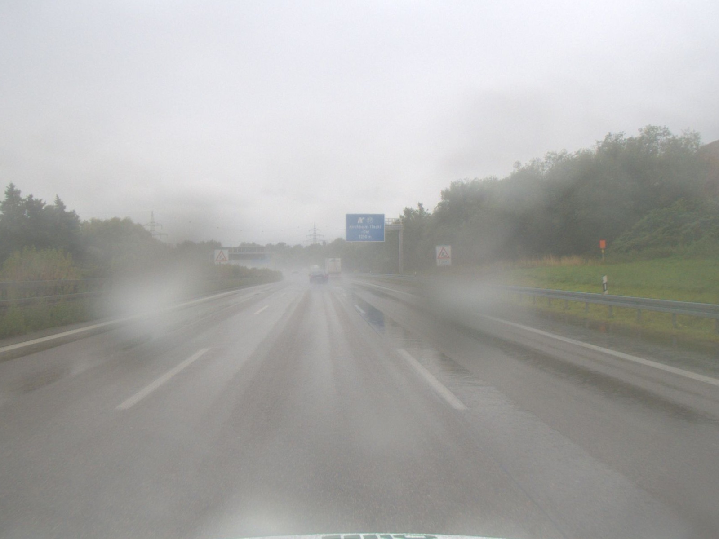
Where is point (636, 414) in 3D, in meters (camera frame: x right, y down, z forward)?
(2.94, 1.47, 7.79)

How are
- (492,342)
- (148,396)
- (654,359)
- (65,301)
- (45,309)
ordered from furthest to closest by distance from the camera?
(492,342) > (65,301) > (45,309) > (654,359) > (148,396)

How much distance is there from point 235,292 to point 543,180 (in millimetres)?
32332

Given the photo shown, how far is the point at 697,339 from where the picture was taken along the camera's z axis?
16647 millimetres

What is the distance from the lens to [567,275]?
41608 mm

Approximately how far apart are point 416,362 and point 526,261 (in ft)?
39.1

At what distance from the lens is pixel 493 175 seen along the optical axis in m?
59.4

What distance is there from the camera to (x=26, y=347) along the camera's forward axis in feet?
46.7

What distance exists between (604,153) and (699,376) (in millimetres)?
62324

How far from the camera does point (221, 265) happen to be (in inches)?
2508

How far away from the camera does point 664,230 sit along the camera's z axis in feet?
194

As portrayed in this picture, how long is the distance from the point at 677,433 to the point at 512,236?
2108 inches

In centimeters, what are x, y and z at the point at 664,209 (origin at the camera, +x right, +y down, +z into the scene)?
(2512, -469, 6040)

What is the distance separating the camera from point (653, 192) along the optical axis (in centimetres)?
6377

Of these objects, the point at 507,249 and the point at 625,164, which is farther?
the point at 625,164

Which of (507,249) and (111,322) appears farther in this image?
(507,249)

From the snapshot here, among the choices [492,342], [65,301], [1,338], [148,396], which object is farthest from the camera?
[492,342]

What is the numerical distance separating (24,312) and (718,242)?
4752cm

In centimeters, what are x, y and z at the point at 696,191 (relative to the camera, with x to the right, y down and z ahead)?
(2982, -663, 6500)

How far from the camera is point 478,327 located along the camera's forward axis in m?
59.7

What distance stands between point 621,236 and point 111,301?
1887 inches

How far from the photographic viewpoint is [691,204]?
2432 inches

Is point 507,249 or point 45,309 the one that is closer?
point 45,309
